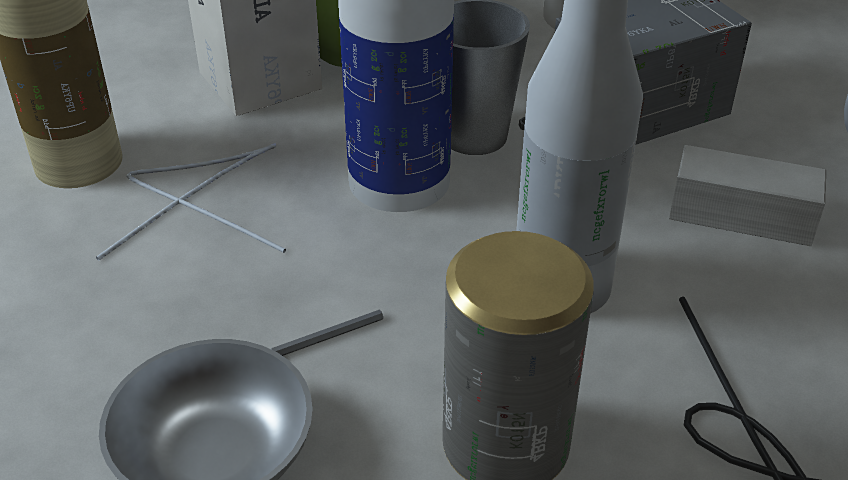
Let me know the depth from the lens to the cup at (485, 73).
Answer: That's 68.5 cm.
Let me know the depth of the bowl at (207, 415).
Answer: That's 55.6 cm.
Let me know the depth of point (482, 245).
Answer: That's 48.1 cm.
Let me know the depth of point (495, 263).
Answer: That's 47.2 cm.
